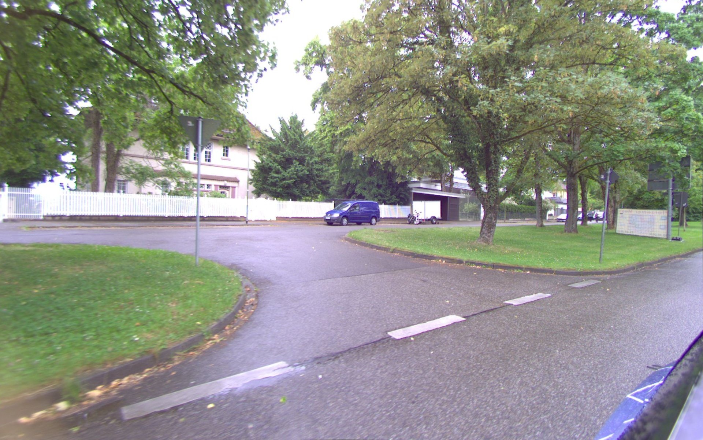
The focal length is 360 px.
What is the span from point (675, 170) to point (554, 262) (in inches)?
653

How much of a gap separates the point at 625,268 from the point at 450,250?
16.7 ft

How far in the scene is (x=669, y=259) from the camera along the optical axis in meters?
14.0

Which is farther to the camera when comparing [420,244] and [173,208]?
[173,208]

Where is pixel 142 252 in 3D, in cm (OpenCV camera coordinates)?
(-485, 84, 863)

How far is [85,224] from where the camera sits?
56.1ft

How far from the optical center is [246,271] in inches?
313

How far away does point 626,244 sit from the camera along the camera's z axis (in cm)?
1762

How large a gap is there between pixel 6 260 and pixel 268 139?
24.9 metres

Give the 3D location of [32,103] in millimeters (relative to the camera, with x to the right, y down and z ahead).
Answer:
(-6785, -2336, 7842)

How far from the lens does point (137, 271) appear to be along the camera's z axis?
22.0ft

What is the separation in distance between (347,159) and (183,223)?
20.2m

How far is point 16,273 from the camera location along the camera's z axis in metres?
5.77

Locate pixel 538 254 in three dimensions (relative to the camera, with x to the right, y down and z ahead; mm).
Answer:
(6619, 1283, 12543)

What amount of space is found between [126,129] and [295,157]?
2088 cm

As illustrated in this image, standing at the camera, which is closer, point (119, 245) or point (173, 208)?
point (119, 245)

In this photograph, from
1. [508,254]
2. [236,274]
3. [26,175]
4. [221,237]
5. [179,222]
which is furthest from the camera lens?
[26,175]

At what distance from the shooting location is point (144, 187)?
90.8 feet

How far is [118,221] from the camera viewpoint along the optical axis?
20.1 m

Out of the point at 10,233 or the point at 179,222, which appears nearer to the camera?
the point at 10,233

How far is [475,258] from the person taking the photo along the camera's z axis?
10.6 metres

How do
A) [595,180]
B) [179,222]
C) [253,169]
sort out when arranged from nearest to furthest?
[179,222] < [253,169] < [595,180]

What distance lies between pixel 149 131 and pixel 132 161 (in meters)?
17.2
